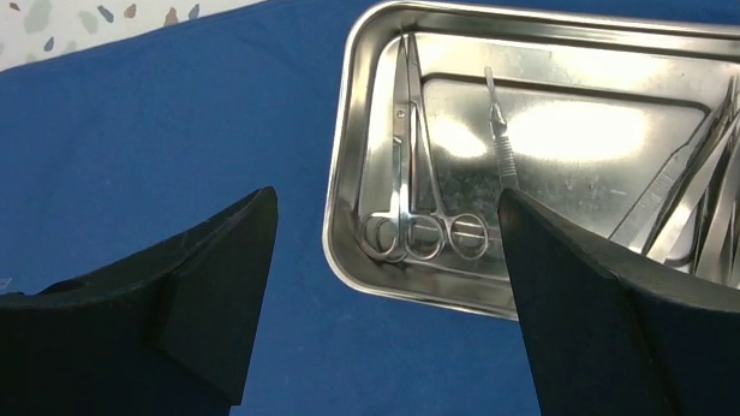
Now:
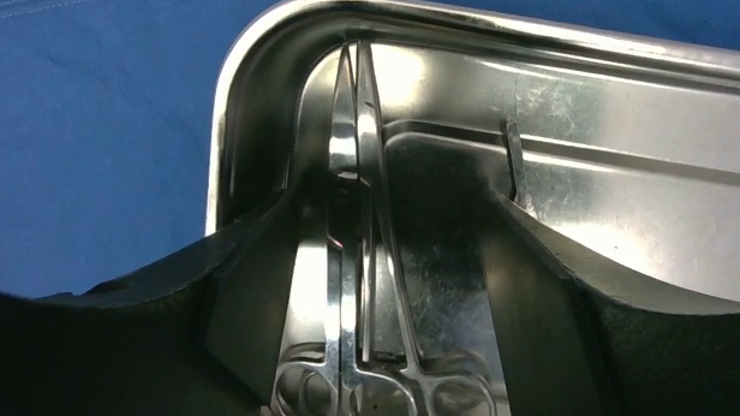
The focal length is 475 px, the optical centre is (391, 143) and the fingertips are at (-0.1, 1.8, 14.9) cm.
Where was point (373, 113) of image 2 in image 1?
[416, 68]
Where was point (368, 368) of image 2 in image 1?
[415, 213]
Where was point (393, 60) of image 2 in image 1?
[427, 41]
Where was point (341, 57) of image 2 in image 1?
[400, 40]
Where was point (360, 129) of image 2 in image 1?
[410, 76]
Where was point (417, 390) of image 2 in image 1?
[442, 223]
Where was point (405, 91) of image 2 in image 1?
[434, 57]
